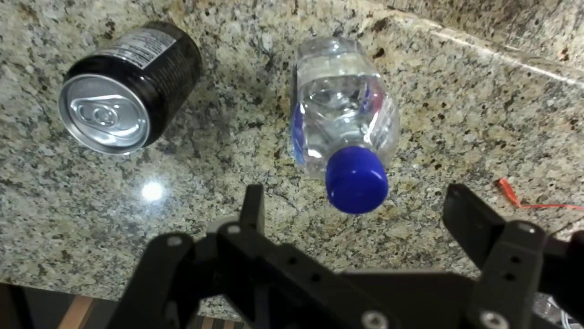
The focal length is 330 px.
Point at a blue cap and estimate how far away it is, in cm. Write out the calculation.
Location: (356, 179)
Edges: (349, 146), (362, 213)
Span in pixels = √((362 − 349)² + (213 − 146)²) = 68 px
Physical span ≈ 3.4 cm
Distance = focal length × physical span ÷ span in pixels = 330 × 3.4 ÷ 68 = 16.5 cm
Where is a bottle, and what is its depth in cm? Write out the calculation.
Location: (343, 108)
Edges: (290, 125), (398, 125)
Span in pixels = 398 − 290 = 108 px
Physical span ≈ 6.2 cm
Distance = focal length × physical span ÷ span in pixels = 330 × 6.2 ÷ 108 = 18.9 cm
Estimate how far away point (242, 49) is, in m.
0.301
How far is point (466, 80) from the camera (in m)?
0.317
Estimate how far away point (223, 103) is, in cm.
33.0
